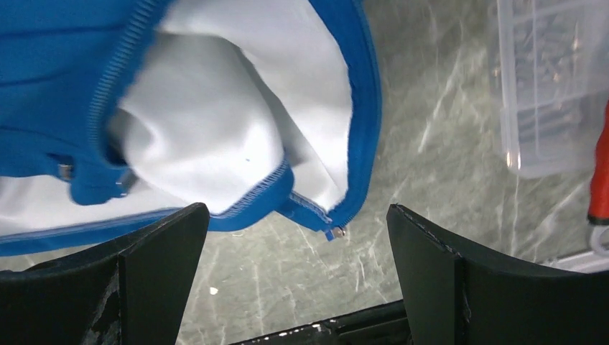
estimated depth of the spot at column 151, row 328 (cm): 9.5
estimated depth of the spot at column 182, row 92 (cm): 17.1
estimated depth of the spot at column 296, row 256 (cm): 29.7
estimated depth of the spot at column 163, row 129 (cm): 17.2
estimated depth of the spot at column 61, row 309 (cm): 6.1
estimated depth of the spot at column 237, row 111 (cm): 19.2
